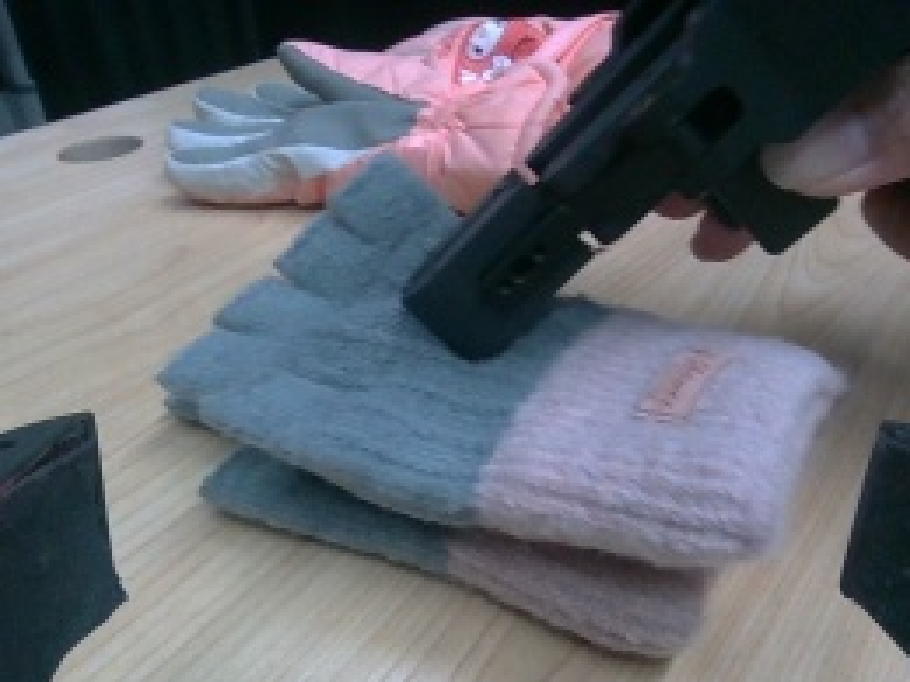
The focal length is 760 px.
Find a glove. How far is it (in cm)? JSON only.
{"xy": [449, 99], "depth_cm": 32.8}
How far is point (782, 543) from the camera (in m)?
0.169
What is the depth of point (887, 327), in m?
0.240
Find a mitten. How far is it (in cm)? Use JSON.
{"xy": [621, 603], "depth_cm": 14.3}
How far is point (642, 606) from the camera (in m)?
0.142
